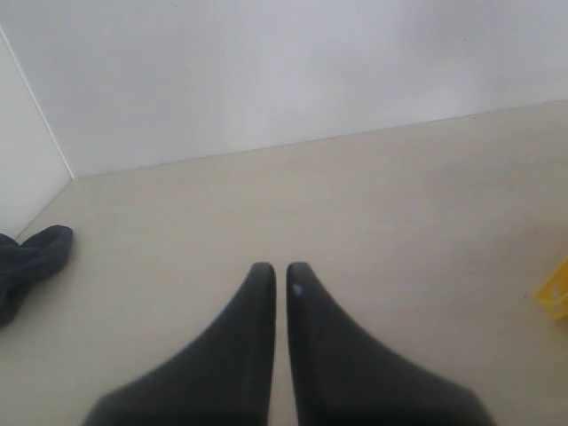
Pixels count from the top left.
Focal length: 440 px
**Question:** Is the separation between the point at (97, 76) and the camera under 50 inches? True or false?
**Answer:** True.

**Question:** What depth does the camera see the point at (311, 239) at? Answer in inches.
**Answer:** 18.7 inches.

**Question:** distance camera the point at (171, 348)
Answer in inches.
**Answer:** 14.9 inches.

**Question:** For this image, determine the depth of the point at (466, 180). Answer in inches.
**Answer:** 20.3 inches.

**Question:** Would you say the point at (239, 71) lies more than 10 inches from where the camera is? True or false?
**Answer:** True.

